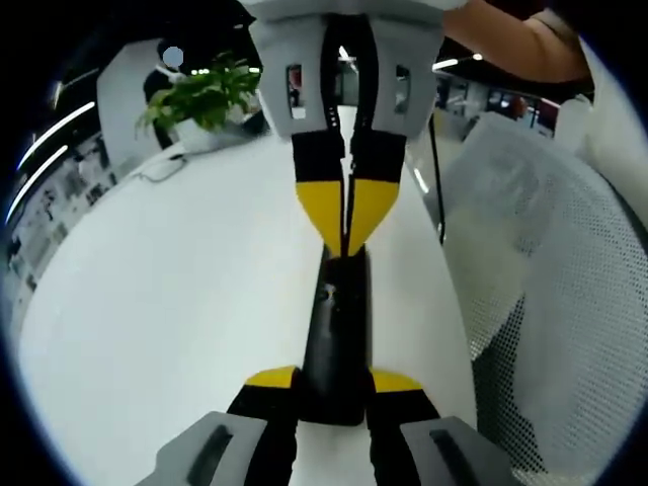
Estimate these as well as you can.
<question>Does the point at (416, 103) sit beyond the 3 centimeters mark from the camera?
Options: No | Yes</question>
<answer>Yes</answer>
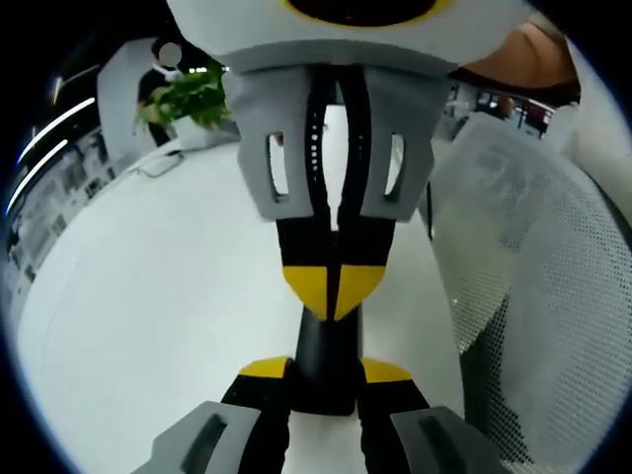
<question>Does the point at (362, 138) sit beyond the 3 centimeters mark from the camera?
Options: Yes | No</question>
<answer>Yes</answer>
